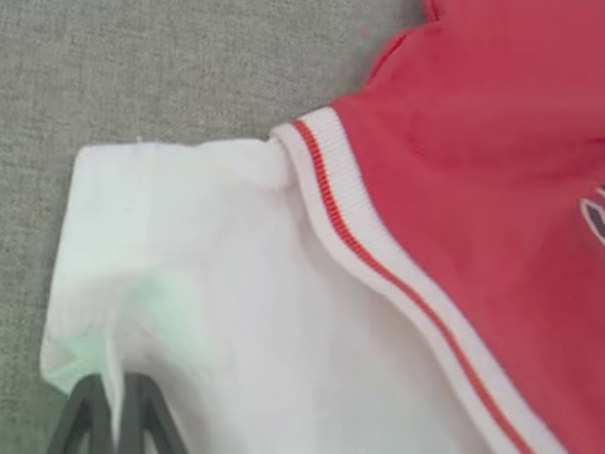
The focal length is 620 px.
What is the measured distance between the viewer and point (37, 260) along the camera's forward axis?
123 millimetres

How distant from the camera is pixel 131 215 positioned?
0.132 metres

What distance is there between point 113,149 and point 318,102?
0.060 m

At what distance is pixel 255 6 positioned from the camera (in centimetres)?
18.4

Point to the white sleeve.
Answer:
(255, 384)

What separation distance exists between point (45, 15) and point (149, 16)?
0.027 meters

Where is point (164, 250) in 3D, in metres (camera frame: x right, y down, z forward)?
(-0.028, 0.005, 0.128)

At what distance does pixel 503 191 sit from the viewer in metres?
0.179

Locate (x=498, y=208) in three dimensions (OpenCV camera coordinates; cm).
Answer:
(4.8, -0.4, 17.6)

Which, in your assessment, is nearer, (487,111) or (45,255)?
(45,255)

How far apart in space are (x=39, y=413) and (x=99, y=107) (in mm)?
75

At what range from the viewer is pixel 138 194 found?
136 millimetres

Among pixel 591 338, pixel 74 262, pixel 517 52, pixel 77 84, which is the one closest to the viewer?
pixel 74 262

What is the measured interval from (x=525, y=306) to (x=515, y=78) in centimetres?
7.1

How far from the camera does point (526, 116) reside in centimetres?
18.1

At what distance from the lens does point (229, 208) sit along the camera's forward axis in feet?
0.471

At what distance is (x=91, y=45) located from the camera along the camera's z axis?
15.4 cm

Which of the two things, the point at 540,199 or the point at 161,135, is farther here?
the point at 540,199
